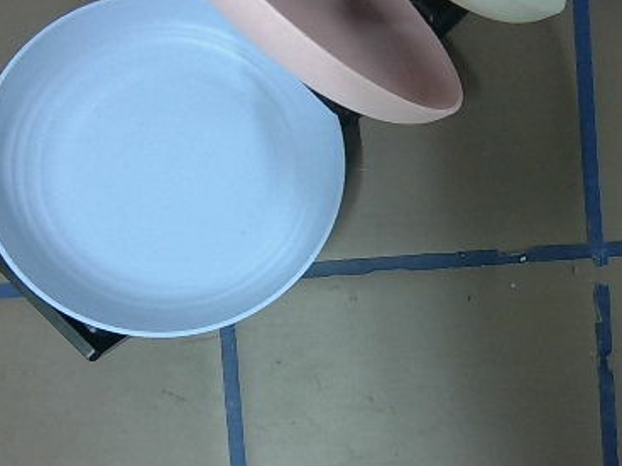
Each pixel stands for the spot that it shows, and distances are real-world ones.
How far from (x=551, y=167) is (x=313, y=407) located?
219 mm

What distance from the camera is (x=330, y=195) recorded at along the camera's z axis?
18.20 inches

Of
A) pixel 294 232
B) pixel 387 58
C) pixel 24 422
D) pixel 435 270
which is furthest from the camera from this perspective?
pixel 24 422

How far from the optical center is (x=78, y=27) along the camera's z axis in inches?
18.25

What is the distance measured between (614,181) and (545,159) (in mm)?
47

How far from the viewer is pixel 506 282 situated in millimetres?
498

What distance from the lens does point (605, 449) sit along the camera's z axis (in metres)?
0.501

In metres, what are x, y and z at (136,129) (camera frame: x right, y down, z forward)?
(-0.106, -0.064, 0.489)

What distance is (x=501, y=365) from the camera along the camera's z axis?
0.503 m

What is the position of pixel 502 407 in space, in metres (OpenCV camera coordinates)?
(0.125, 0.114, 0.505)

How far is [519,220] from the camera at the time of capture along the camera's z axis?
0.494 metres

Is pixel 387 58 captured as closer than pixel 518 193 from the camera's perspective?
Yes

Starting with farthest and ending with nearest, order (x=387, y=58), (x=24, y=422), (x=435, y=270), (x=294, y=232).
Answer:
1. (x=24, y=422)
2. (x=435, y=270)
3. (x=294, y=232)
4. (x=387, y=58)

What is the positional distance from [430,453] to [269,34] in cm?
31.2

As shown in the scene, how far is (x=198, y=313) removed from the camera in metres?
0.453

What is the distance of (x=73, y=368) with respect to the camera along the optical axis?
0.531 m

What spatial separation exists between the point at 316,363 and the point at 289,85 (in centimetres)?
18.0

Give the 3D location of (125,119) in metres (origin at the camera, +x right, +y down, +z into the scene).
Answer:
(-0.112, -0.070, 0.488)

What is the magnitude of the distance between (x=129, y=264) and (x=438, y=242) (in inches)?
7.54

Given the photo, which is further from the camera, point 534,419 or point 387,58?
point 534,419

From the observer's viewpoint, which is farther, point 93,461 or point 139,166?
point 93,461

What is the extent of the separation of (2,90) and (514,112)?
0.303 m

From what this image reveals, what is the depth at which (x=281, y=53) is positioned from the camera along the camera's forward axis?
322 millimetres
